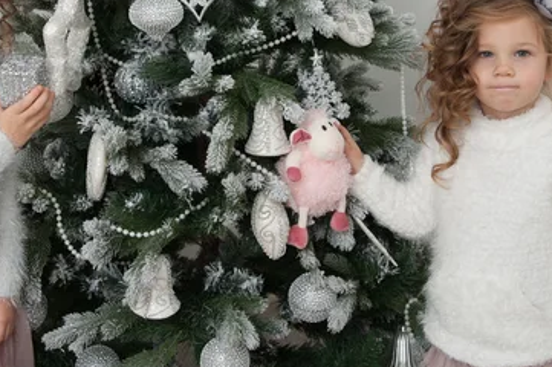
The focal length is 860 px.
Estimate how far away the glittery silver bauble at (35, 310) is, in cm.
145.9
